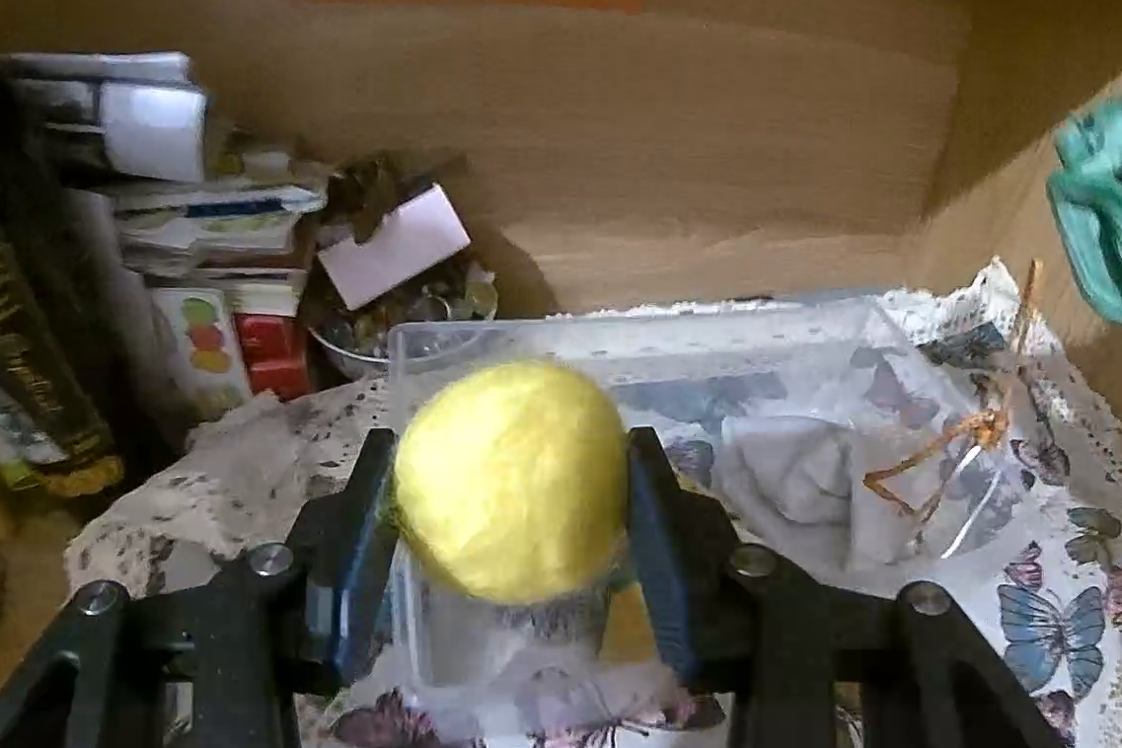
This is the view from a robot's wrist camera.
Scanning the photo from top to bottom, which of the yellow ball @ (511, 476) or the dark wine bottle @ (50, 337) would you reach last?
the yellow ball
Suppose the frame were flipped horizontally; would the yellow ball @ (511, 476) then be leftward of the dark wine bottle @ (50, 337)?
yes
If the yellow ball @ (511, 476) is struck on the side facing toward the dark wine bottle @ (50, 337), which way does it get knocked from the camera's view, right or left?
right
